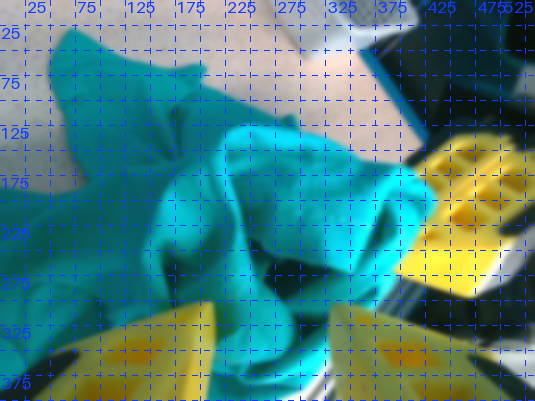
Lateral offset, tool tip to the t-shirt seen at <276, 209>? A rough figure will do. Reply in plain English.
About 1 mm right, I think.

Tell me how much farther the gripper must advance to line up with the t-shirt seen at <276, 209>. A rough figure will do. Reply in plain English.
That'd be 25 mm.

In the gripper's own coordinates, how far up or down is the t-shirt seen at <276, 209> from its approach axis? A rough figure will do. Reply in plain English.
About 23 mm up.

